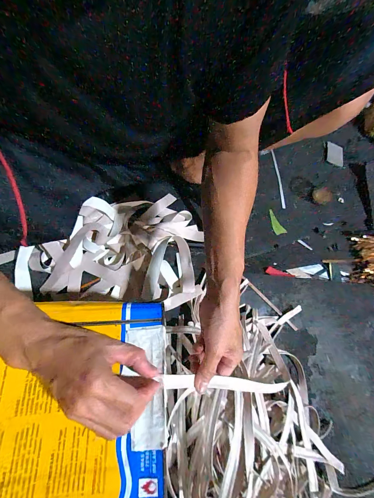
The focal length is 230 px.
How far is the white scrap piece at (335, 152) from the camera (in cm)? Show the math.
Edge pixels: (334, 143), (334, 165)
Physical size ≈ 6.8 cm
Size in pixels = 165 - 143 = 22 px
Depth = focal length · physical size / size in pixels = 230 · 6.8 / 22 = 71.1 cm
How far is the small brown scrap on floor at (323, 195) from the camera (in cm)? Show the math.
Edge pixels: (311, 195), (332, 195)
Physical size ≈ 6.2 cm
Size in pixels = 332 - 311 = 21 px
Depth = focal length · physical size / size in pixels = 230 · 6.2 / 21 = 67.9 cm
